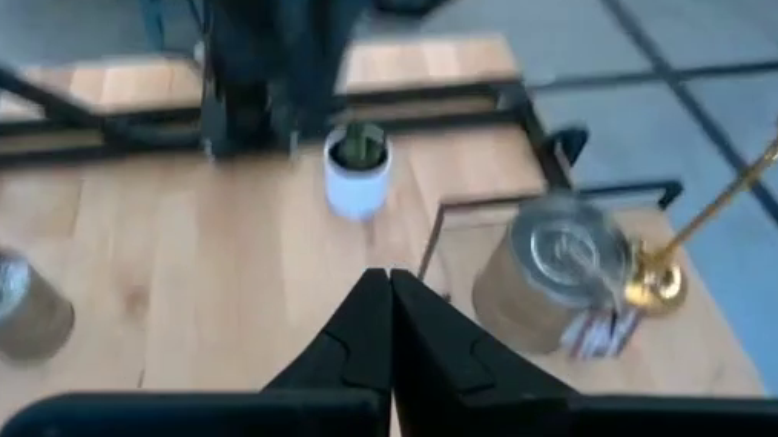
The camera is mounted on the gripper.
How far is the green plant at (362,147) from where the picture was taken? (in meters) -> The depth is 0.545 m.
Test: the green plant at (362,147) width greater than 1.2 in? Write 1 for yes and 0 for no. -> 1
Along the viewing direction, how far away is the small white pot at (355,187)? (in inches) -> The small white pot at (355,187) sits about 21.5 in away.
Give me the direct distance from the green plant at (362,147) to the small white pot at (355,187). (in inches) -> Looks like 1.7 in.
